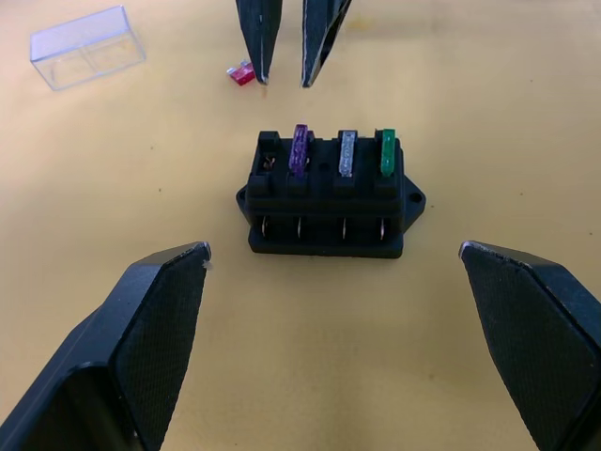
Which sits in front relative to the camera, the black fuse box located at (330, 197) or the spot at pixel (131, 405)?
The spot at pixel (131, 405) is in front.
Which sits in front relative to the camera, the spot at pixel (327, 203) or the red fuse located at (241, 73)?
The spot at pixel (327, 203) is in front.
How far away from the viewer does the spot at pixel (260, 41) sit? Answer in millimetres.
Somewhere near 134 millimetres.
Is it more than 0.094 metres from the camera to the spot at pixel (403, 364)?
yes
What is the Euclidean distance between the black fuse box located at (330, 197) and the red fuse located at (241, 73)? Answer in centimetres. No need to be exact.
Around 12 centimetres, point to point.
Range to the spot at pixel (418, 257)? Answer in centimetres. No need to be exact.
Maybe 15 centimetres.
